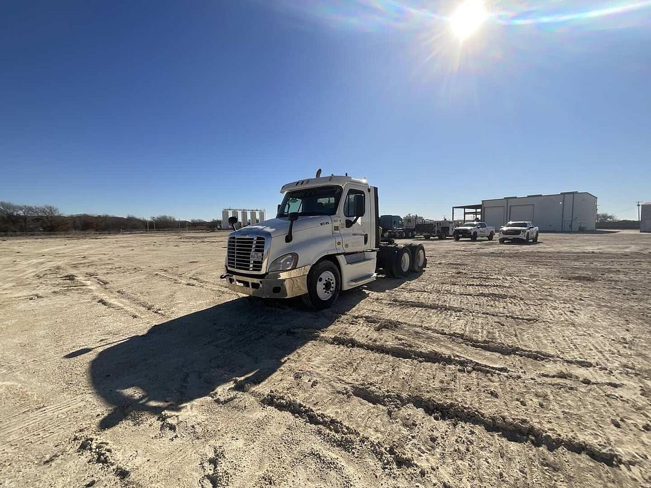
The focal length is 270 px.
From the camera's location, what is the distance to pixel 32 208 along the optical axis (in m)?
50.3

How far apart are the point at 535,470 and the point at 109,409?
12.7 ft

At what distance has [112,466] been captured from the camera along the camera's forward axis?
7.00 ft

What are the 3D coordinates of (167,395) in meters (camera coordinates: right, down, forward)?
(-1.76, 1.68, 3.03)

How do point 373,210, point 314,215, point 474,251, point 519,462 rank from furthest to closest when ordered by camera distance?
point 474,251 > point 373,210 > point 314,215 > point 519,462

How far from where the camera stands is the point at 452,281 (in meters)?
8.50

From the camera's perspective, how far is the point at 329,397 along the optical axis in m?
2.93

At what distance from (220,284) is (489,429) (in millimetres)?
7829

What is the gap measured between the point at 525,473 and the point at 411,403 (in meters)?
0.98

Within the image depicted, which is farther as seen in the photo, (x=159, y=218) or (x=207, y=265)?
(x=159, y=218)

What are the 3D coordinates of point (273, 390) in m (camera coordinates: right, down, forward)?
(-0.59, 1.65, 3.08)

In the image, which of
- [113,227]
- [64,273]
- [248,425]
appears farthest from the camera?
[113,227]

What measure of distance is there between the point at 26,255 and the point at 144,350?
20.2 meters

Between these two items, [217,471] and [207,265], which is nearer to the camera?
[217,471]

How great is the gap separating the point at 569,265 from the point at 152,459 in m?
14.2

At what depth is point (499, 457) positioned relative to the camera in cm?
212

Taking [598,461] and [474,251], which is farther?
[474,251]

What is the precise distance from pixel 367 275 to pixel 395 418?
464 cm

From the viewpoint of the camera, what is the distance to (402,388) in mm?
3027

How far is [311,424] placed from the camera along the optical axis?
2.53 m

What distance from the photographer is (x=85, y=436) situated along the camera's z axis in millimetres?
2455

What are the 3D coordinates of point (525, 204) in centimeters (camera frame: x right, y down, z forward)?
(3947, -780, 5400)

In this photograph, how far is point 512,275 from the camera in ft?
29.9
